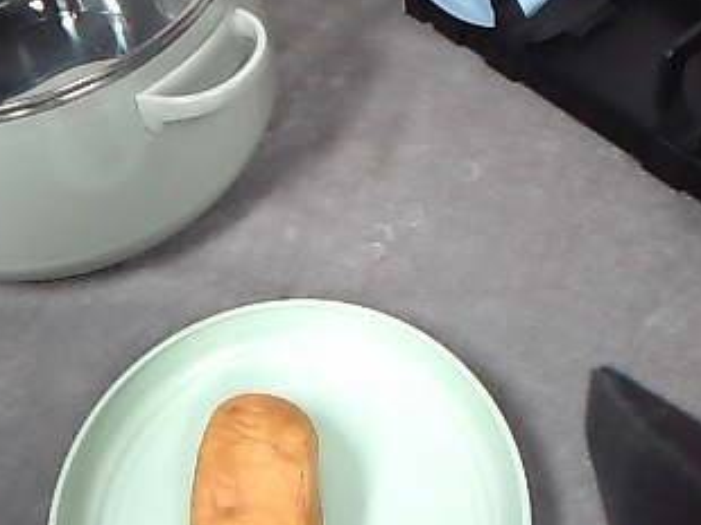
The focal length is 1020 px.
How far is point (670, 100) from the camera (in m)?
0.523
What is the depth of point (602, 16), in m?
0.611
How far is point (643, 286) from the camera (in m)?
0.500
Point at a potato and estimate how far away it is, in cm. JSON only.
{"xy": [256, 480], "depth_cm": 40.2}
